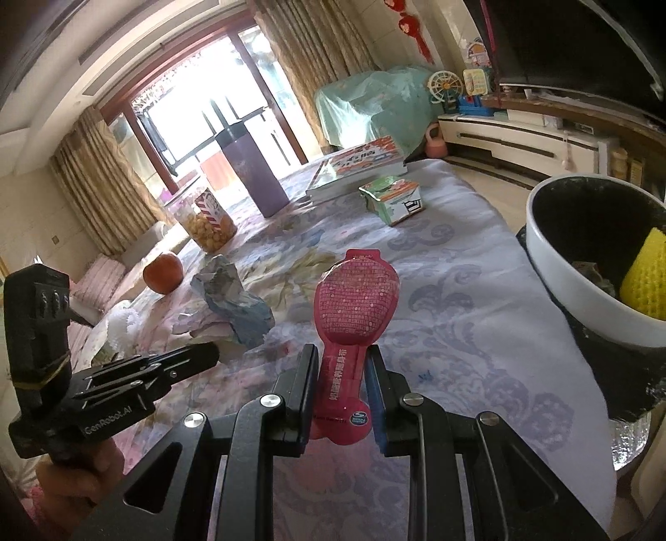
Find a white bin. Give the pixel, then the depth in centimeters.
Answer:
(553, 266), 11.5 centimeters

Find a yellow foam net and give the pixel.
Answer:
[644, 274]

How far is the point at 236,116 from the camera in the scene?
2701 millimetres

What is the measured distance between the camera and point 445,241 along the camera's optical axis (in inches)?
7.79

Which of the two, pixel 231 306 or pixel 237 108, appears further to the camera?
pixel 237 108

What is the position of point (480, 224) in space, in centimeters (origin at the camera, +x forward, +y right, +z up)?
(19.1, 12.1, 5.2)

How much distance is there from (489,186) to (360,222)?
118.7cm

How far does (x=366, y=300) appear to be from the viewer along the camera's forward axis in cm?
11.7

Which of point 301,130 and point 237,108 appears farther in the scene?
point 237,108

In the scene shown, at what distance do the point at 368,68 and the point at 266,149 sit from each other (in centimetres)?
182.4

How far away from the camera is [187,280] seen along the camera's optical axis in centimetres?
44.1

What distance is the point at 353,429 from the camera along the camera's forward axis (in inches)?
3.56

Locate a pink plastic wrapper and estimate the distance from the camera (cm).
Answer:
(354, 303), 11.8 cm

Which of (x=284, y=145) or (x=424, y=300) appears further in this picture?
(x=284, y=145)

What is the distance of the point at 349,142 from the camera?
1783mm

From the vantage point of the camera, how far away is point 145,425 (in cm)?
19.3

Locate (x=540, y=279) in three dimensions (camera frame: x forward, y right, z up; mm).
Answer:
(130, 133, 4)

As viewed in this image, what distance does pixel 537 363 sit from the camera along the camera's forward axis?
3.92 inches

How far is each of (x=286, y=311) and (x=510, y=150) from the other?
1411 mm

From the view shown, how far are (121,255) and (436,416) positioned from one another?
2.814 metres
